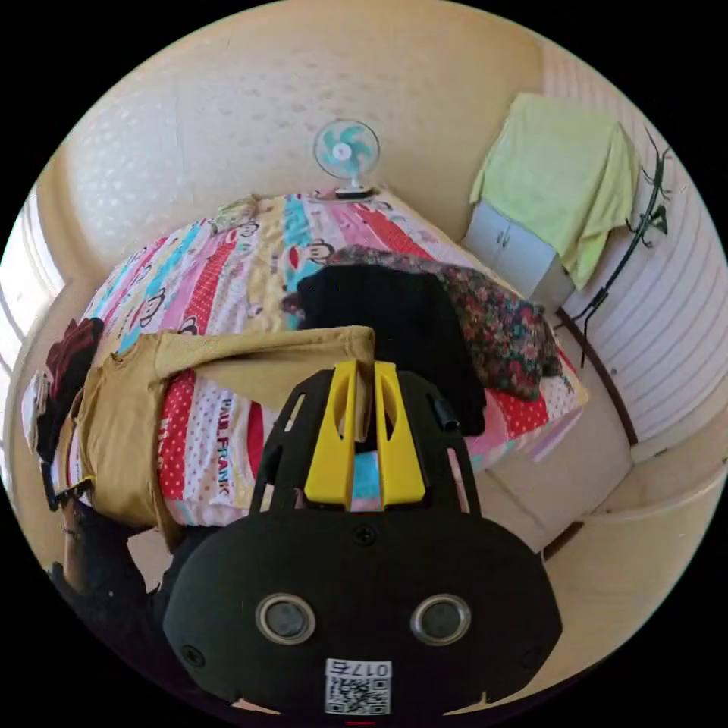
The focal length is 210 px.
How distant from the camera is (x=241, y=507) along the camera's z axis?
0.224 metres

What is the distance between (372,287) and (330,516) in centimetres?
31.5

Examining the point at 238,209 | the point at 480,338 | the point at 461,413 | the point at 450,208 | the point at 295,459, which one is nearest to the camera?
the point at 295,459

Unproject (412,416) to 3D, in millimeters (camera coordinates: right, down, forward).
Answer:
(20, 18, 85)

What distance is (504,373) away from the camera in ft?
1.006

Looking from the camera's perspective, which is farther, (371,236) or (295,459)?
(371,236)

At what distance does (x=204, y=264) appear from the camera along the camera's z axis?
0.570 meters

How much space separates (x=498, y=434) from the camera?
0.275 metres

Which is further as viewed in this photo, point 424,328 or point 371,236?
point 371,236

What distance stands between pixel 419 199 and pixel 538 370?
1455mm

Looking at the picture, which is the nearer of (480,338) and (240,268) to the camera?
(480,338)

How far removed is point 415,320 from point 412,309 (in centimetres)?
2.1

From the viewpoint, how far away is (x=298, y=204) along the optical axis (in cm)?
86.0

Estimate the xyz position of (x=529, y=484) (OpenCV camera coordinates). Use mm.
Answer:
(761, 523, 722)

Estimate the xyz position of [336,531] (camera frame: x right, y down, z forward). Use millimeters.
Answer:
(-7, 40, 45)

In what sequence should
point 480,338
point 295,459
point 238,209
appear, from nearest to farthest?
1. point 295,459
2. point 480,338
3. point 238,209

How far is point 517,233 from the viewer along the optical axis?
3.182ft

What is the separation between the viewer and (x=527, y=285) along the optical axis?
104.0cm

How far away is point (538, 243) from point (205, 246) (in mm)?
1734

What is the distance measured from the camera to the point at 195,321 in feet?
1.368

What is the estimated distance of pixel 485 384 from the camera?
30.8 cm

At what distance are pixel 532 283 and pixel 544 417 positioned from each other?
1.177 m

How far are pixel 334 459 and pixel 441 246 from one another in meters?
0.688
